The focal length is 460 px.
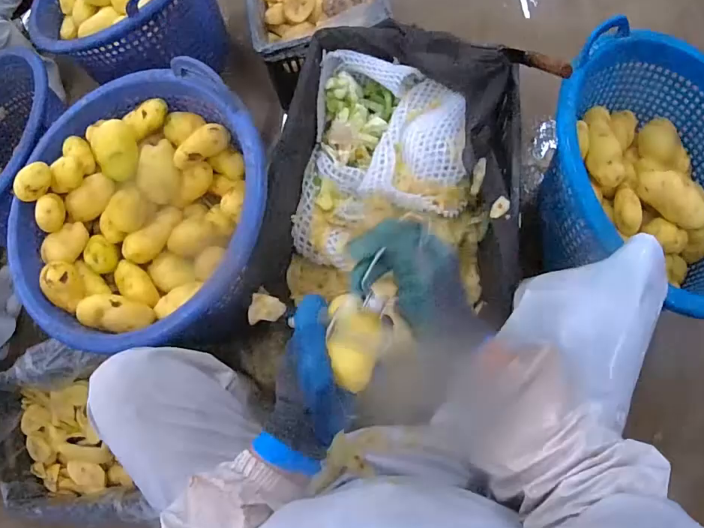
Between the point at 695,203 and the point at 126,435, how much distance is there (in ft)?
2.977

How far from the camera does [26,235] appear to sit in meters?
0.617

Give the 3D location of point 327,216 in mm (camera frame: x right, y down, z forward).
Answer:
(-39, -76, 732)

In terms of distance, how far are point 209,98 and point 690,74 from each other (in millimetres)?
825

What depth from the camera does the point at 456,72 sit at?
0.633 m

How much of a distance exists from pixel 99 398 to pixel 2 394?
1.567 ft

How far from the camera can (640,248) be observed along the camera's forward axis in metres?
0.408

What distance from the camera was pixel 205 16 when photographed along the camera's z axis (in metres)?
0.880

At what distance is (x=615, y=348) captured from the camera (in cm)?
41.3

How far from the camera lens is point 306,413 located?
359 mm

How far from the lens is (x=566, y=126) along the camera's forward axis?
581 mm

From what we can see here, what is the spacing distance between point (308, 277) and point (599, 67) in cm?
59.7

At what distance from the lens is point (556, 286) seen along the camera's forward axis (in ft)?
1.518

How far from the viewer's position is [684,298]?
516mm

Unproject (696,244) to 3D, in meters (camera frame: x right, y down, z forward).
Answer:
(0.623, -0.014, 0.656)

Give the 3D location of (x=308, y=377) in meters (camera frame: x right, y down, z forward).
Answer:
(-0.033, 0.092, 0.366)
